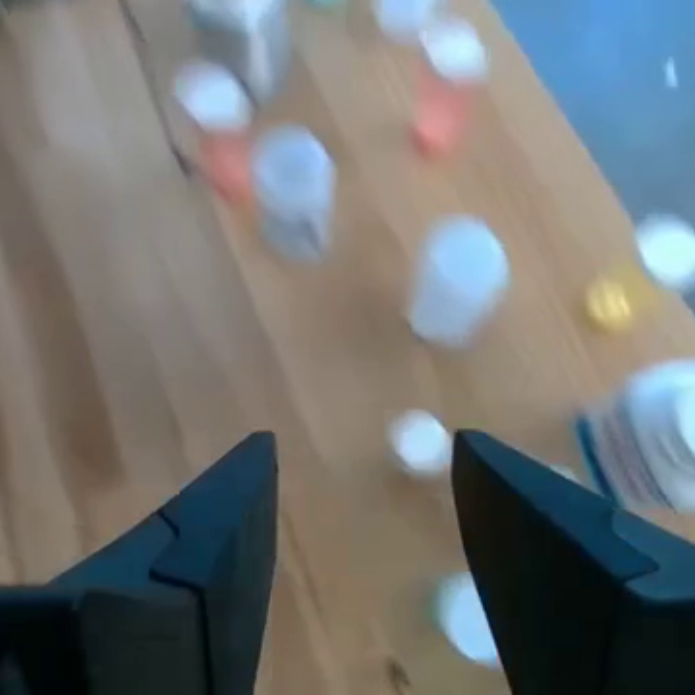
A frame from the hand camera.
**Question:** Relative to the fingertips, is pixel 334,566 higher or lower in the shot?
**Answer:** lower

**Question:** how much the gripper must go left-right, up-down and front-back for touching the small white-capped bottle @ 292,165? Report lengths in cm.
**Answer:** left by 2.1 centimeters, up by 3.7 centimeters, forward by 17.1 centimeters

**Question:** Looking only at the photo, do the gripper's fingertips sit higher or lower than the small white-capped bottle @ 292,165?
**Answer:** lower

